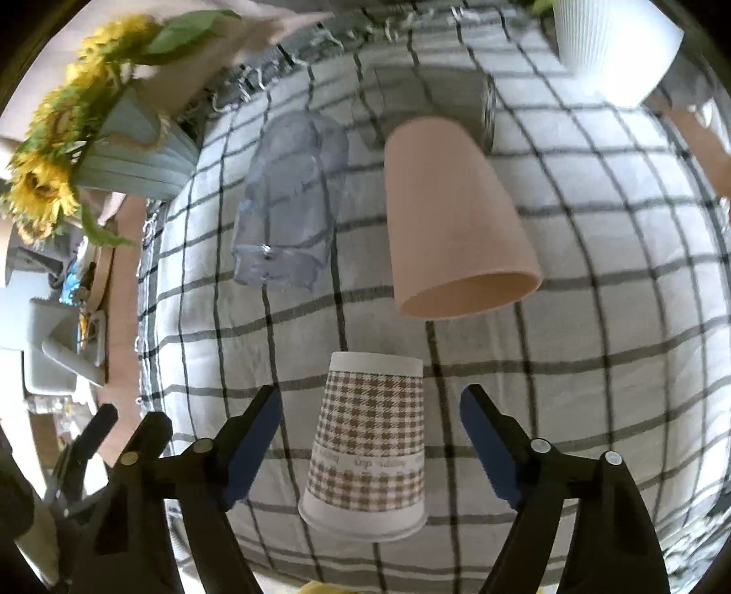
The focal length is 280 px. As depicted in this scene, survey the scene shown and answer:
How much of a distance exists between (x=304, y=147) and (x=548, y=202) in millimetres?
165

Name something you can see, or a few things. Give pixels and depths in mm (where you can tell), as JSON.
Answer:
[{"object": "brown-checked paper cup", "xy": [367, 449], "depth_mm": 116}, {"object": "clear plastic cup", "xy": [288, 201]}, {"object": "pink cup", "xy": [452, 220], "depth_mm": 108}, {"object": "plaid cloth", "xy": [593, 366], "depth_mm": 132}]

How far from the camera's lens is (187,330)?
0.242 m

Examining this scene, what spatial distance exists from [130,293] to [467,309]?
44.8 centimetres

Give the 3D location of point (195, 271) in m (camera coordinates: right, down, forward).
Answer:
(-0.179, -0.043, 0.250)

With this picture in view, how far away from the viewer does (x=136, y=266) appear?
1.039 feet

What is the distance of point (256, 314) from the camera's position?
0.215 meters

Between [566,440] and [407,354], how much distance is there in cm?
12.2

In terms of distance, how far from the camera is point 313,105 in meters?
0.234

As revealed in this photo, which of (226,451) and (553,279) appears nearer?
(226,451)

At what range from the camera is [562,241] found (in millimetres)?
149

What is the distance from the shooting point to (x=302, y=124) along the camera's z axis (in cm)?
14.9

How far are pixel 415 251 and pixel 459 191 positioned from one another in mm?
35

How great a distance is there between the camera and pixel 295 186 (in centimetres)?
14.7

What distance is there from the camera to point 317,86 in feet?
0.783

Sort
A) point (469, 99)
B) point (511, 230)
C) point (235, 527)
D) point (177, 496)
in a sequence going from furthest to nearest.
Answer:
point (235, 527)
point (469, 99)
point (511, 230)
point (177, 496)

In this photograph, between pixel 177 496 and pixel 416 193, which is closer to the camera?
pixel 177 496

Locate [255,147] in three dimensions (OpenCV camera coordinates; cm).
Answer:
(-12.3, -18.1, 25.1)
